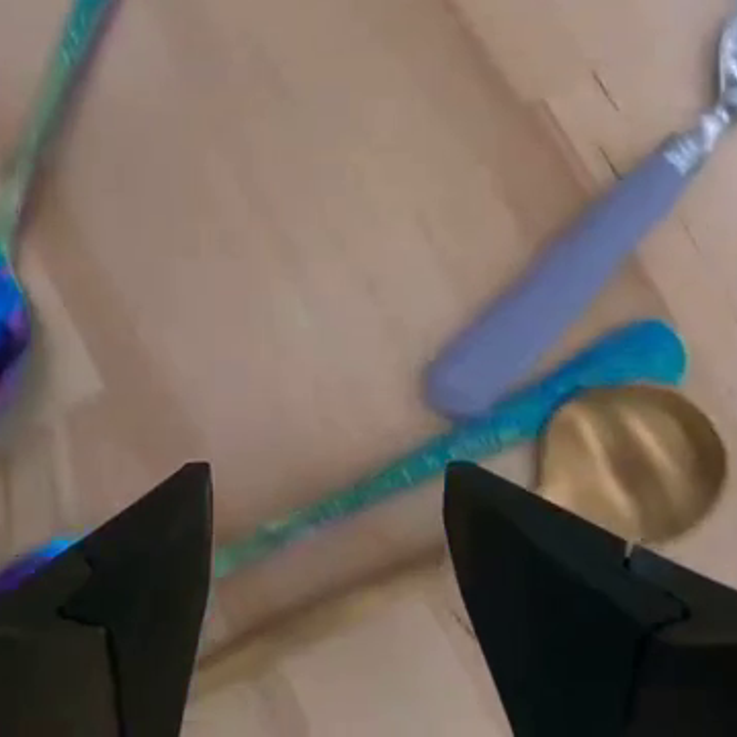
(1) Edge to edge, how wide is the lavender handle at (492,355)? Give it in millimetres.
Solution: 17 millimetres
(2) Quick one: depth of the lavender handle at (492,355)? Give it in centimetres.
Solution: 16.9 centimetres
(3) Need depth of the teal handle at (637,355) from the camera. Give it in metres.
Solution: 0.169 metres
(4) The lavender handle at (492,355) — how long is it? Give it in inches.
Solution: 3.5 inches
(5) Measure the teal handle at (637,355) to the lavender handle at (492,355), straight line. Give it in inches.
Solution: 1.5 inches
